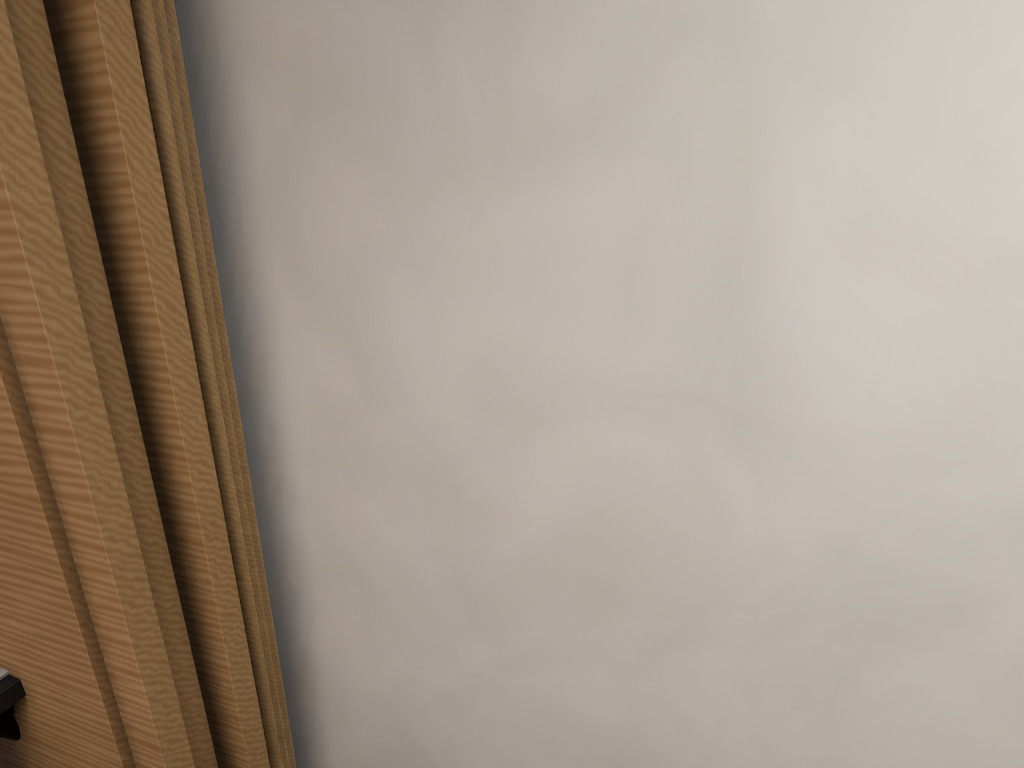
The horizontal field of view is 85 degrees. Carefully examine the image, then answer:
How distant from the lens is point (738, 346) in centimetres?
77.6

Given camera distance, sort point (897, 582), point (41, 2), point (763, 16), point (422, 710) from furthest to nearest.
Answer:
1. point (422, 710)
2. point (897, 582)
3. point (41, 2)
4. point (763, 16)

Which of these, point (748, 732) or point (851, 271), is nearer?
point (851, 271)

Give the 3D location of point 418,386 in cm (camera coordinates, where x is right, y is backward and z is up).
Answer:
(-16.2, -97.9, -0.4)

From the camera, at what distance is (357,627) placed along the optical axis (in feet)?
4.067

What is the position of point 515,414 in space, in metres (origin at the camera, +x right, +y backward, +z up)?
(0.006, -0.931, -0.050)

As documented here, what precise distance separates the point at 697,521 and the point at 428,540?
50.3 cm

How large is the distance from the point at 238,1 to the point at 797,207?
871 mm

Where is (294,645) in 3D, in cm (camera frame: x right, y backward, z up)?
(-51.6, -133.9, -62.1)

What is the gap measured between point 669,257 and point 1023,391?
450 mm

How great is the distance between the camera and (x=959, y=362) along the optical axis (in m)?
0.694

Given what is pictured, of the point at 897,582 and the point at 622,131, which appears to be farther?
the point at 897,582

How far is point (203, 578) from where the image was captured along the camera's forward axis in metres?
1.003

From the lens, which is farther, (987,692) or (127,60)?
(987,692)

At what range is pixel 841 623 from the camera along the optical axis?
85.4cm

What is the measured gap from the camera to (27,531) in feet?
2.771

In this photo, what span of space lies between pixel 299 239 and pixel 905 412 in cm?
94.9

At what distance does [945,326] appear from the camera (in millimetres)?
687

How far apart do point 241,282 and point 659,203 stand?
75.4 centimetres

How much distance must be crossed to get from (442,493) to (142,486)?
0.487 metres

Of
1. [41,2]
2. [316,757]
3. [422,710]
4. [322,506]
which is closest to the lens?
[41,2]

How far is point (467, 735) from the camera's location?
123.0 cm

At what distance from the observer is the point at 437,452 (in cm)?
101.1
